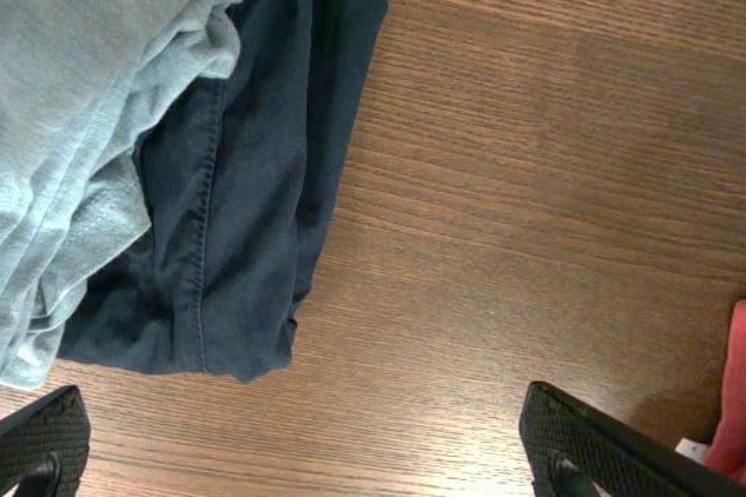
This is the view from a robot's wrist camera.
[request] Compared with the cloth @ (20, 89), is the dark navy garment @ (188, 305) farther from the camera or closer to it?
[reply] Farther.
[request] Which way — right or left — should the gripper move to line up with the cloth @ (20, 89)?
[reply] Left.
[request] Up or down: where is the dark navy garment @ (188, 305) in the image relative to the cloth @ (20, 89)?
[reply] Down.
